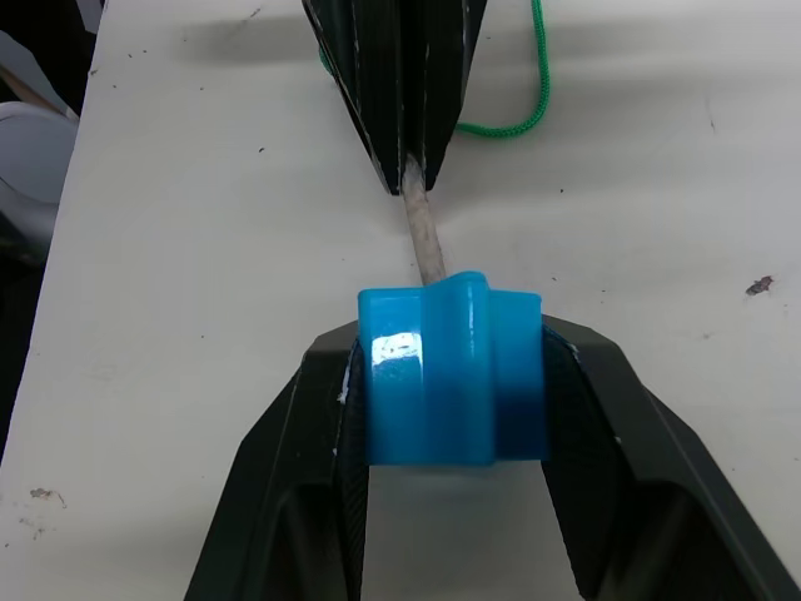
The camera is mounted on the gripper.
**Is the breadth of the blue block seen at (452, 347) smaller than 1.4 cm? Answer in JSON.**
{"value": false}

